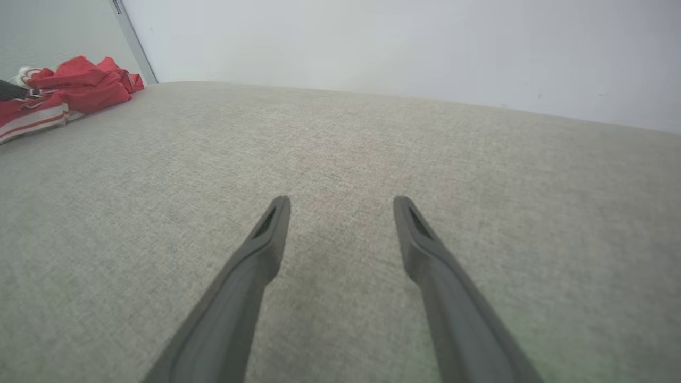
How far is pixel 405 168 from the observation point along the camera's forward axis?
15.2 cm

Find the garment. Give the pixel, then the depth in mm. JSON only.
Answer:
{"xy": [80, 84], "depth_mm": 287}

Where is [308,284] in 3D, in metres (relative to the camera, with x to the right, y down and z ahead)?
(-0.012, 0.036, 0.099)

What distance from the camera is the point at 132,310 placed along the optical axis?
0.097 metres

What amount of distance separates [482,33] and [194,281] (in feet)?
1.397

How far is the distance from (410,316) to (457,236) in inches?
1.63

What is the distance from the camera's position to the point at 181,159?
0.589 feet

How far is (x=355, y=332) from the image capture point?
8.5cm

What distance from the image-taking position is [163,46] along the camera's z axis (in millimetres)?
705

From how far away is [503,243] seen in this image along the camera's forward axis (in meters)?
0.105

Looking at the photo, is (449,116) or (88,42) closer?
(449,116)

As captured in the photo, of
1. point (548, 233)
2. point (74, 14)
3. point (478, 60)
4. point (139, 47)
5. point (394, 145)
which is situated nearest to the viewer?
point (548, 233)

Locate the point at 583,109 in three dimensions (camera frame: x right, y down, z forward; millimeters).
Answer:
(323, -107, 329)

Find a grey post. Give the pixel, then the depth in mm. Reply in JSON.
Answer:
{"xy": [133, 42], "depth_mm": 734}

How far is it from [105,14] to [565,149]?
102.6 centimetres

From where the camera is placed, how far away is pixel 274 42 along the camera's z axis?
1.687ft

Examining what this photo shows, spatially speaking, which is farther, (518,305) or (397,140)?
(397,140)

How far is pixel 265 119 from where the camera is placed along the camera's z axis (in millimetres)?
227

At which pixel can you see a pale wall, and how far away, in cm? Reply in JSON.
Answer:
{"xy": [399, 48], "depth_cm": 40.5}

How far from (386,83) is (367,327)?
1.429 feet
